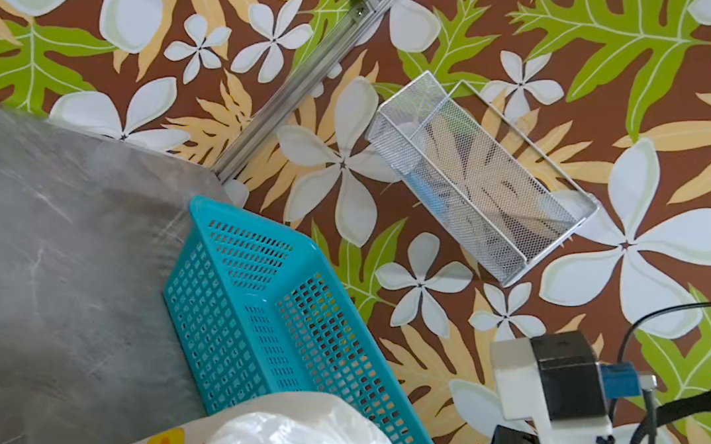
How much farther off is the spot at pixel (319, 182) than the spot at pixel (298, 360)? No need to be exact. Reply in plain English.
Roughly 0.20 m farther from the camera.
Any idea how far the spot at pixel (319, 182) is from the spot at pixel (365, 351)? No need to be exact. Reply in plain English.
Around 0.32 m.
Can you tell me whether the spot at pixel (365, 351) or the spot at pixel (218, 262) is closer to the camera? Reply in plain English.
Should be the spot at pixel (218, 262).
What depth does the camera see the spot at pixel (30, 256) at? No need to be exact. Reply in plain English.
0.36 m.
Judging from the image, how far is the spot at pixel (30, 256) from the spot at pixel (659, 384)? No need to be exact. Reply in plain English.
roughly 0.72 m
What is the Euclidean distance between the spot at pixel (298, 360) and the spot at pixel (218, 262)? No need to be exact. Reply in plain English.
Just about 0.25 m.
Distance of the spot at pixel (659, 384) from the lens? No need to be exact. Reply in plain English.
Close to 0.59 m.
